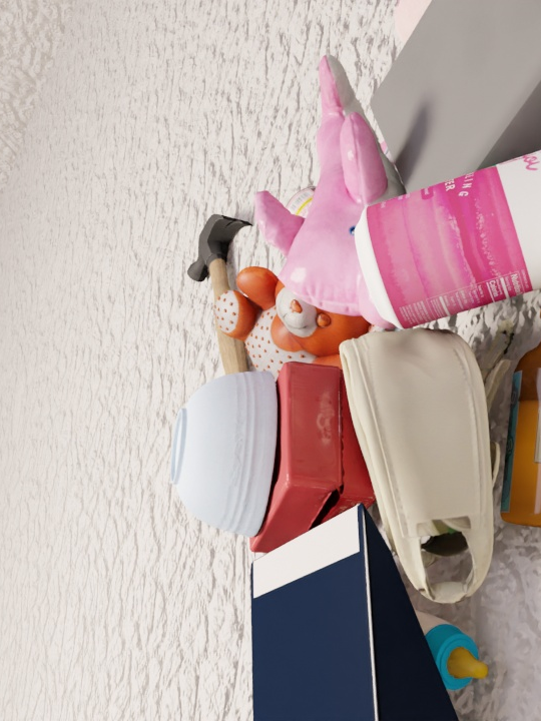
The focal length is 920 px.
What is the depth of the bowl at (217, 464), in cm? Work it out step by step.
Edges: (239, 372), (219, 530)
Real size ≈ 14.0 cm
Apparent size = √((239 - 219)² + (530 - 372)²) = 159 px
Distance = focal length × real size / apparent size = 920 × 14.0 / 159 = 81.0 cm
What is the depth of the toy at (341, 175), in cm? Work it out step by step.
Edges: (333, 59), (307, 304)
Real size ≈ 20.6 cm
Apparent size = √((333 - 307)² + (304 - 59)²) = 246 px
Distance = focal length × real size / apparent size = 920 × 20.6 / 246 = 77.0 cm
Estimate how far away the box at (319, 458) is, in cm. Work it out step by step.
Edges: (300, 362), (266, 552)
Real size ≈ 17.0 cm
Apparent size = √((300 - 266)² + (552 - 362)²) = 193 px
Distance = focal length × real size / apparent size = 920 × 17.0 / 193 = 81.0 cm
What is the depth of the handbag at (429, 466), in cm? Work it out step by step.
Edges: (399, 330), (458, 602)
Real size ≈ 19.3 cm
Apparent size = √((458 - 399)² + (602 - 330)²) = 278 px
Distance = focal length × real size / apparent size = 920 × 19.3 / 278 = 63.9 cm
